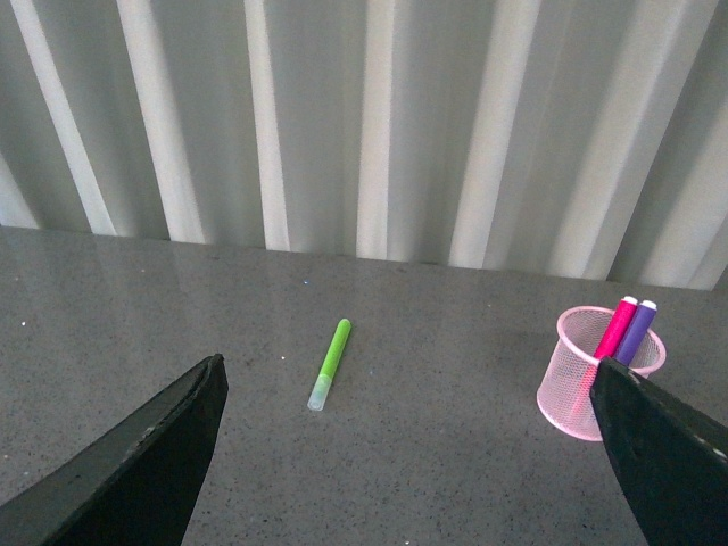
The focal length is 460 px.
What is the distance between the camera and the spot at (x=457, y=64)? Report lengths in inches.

Approximately 22.2 in.

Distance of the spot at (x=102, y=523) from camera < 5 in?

Yep.

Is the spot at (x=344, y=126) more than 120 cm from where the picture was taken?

Nope.

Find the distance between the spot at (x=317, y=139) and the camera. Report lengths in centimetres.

Approximately 62.7 cm.

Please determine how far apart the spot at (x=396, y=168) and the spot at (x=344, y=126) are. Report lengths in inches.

Approximately 3.7 in.

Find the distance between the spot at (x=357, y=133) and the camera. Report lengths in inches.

Approximately 24.2 in.

